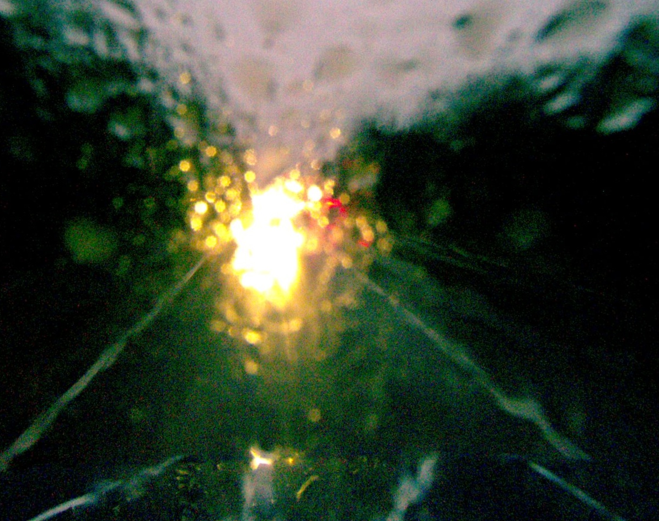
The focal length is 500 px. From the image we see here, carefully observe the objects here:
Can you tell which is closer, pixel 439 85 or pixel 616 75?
pixel 616 75

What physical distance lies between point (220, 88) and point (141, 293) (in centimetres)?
5495

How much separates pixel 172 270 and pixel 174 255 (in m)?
3.19

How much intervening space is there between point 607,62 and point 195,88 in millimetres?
42649

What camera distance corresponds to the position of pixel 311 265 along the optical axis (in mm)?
12055

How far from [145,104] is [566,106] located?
25.7m

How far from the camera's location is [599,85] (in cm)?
2643

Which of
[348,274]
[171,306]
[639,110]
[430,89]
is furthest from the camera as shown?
[430,89]

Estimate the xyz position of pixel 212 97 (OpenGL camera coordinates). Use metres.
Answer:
(-14.63, 20.07, -59.48)

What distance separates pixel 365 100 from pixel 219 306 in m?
54.6

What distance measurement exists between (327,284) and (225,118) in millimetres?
53480

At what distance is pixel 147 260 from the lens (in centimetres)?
1447

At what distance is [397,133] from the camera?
58.4m

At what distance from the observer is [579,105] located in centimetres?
2779

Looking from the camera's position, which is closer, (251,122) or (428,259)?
(428,259)

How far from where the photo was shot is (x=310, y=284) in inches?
375

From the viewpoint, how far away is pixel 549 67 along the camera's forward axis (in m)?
34.5

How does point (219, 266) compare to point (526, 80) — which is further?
point (526, 80)

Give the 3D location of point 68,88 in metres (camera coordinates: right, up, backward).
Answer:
(-13.19, 8.58, -23.17)

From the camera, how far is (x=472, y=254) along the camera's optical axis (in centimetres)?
1474

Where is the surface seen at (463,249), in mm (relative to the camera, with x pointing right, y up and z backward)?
(3939, 380, -15759)

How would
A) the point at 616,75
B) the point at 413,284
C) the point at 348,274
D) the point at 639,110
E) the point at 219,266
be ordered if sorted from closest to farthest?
the point at 413,284, the point at 348,274, the point at 219,266, the point at 639,110, the point at 616,75

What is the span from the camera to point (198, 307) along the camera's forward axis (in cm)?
764
